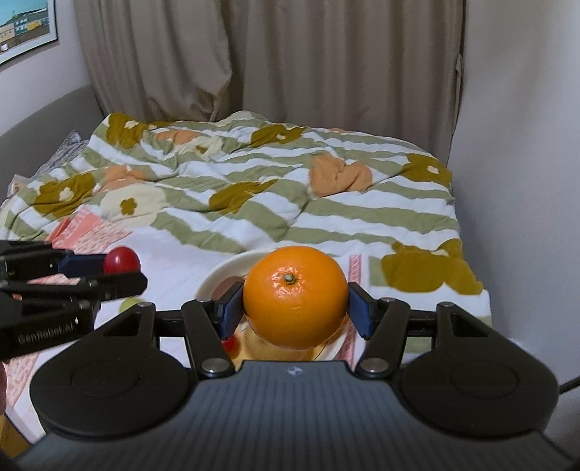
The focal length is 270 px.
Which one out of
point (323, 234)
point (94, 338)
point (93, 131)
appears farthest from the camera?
point (93, 131)

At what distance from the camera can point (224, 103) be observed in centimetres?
130.5

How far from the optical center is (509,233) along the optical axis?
0.623m

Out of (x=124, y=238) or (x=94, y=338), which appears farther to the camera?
(x=124, y=238)

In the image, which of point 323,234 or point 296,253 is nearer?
point 296,253

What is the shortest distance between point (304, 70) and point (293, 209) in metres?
0.823

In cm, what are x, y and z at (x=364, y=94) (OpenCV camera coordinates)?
(35.0, -63.8, 120.7)

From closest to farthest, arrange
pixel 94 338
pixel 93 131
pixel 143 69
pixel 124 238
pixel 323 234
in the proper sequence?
pixel 94 338 < pixel 124 238 < pixel 323 234 < pixel 143 69 < pixel 93 131

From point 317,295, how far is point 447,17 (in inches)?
53.06

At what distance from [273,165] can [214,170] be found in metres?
0.217

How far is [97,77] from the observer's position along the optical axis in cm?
121.7

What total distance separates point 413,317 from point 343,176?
82.3cm

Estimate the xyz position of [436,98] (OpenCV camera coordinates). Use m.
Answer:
(0.704, -0.613, 1.097)

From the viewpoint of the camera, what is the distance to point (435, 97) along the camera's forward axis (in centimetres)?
109.9

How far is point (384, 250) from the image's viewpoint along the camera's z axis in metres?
0.605

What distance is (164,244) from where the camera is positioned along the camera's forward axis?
1.560 ft

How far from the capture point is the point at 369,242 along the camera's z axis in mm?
651

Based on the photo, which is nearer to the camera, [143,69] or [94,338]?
[94,338]

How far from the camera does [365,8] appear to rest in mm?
897

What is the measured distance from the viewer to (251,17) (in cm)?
99.9

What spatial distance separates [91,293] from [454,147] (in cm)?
135.2

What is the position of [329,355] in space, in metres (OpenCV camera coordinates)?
(0.038, 0.140, 0.260)

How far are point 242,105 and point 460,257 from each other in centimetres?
126.8
